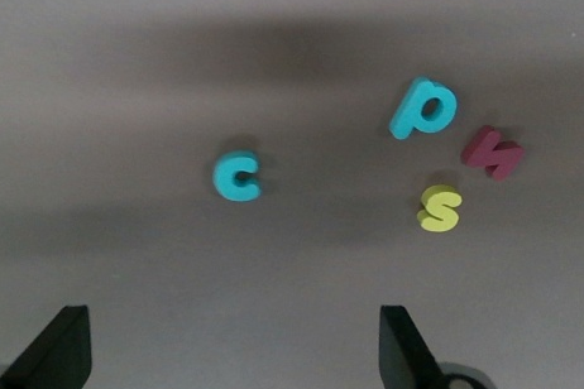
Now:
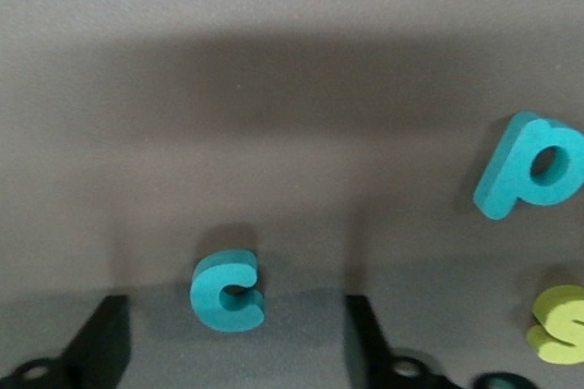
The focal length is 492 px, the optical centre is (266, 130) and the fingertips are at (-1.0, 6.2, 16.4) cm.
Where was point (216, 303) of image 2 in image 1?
[229, 182]
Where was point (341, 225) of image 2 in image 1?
[310, 140]
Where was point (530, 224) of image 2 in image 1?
[421, 144]
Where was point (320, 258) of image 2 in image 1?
[295, 159]
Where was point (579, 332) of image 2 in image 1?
[445, 212]
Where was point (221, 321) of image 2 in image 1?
[232, 193]
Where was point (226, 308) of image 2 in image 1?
[236, 185]
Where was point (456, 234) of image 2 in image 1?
[378, 147]
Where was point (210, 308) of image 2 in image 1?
[225, 185]
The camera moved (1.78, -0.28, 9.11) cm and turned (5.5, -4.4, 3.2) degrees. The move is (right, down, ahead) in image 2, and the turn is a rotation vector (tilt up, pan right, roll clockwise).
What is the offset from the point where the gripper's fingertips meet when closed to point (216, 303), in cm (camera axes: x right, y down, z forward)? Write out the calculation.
In image 1: (229, 182)
Lens distortion: small
Corrected for the turn = (229, 182) rotated by (-5.5, 4.4, -3.2) degrees = (271, 231)
Disparity in y = 231 - 303 = -72 px
Pixels from centre = 231 - 130 = 101 px
Depth = (focal length * move down - pixels from centre * move ahead) / disparity = (492 * (-0.28) - 101 * 9.11) / (-72) = (-137.76 - 920.11) / (-72) = -1057.87 / (-72) = 14.7 cm
Right of the camera = (x - centre x) * depth / focal length = (216 - 266) * 14.7 / 492 = -1.5 cm
Down from the camera = (y - centre y) * depth / focal length = (303 - 130) * 14.7 / 492 = 5.2 cm
From the fingertips = (right, down, depth) - fingertips = (-1.5, 5.2, 14.7) - (-1.0, 6.2, 16.4) = (-0.5, -1.0, -1.7) cm
Between the fingers? maybe
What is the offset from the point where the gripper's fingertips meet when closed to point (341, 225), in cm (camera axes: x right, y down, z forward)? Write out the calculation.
In image 1: (310, 140)
Lens distortion: small
Corrected for the turn = (310, 140) rotated by (-5.5, 4.4, -3.2) degrees = (351, 184)
Disparity in y = 184 - 225 = -41 px
Pixels from centre = 184 - 130 = 54 px
Depth = (focal length * move down - pixels from centre * move ahead) / disparity = (492 * (-0.28) - 54 * 9.11) / (-41) = (-137.76 - 491.94) / (-41) = -629.7 / (-41) = 15.4 cm
Right of the camera = (x - centre x) * depth / focal length = (341 - 266) * 15.4 / 492 = 2.3 cm
Down from the camera = (y - centre y) * depth / focal length = (225 - 130) * 15.4 / 492 = 3.0 cm
From the fingertips = (right, down, depth) - fingertips = (2.3, 3.0, 15.4) - (-1.0, 6.2, 16.4) = (3.3, -3.2, -1.0) cm
Between the fingers? no
